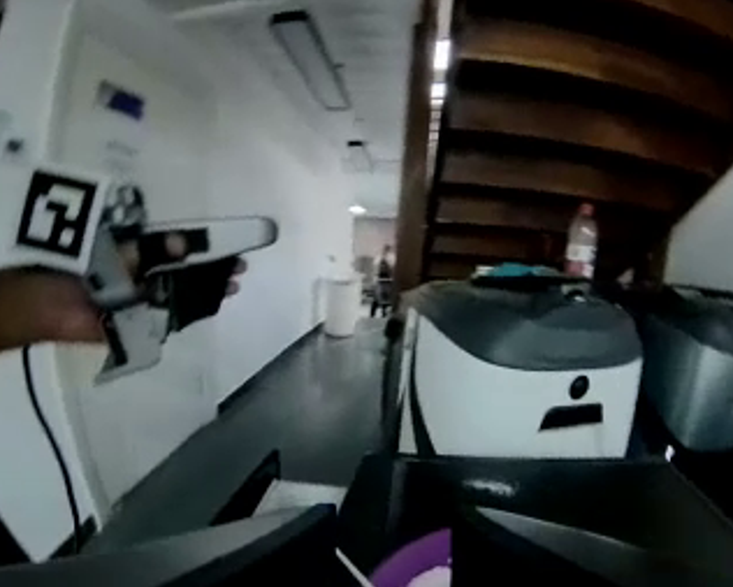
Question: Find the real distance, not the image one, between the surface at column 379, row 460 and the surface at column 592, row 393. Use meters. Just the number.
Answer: 0.454

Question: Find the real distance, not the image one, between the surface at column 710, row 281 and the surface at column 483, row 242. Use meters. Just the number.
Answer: 1.129

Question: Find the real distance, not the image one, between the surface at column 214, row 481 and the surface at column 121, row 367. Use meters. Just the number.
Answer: 1.695

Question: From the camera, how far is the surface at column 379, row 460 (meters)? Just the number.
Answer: 0.488

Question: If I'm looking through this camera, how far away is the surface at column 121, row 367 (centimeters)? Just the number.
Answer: 24.5

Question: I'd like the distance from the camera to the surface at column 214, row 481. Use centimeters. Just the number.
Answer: 156.5

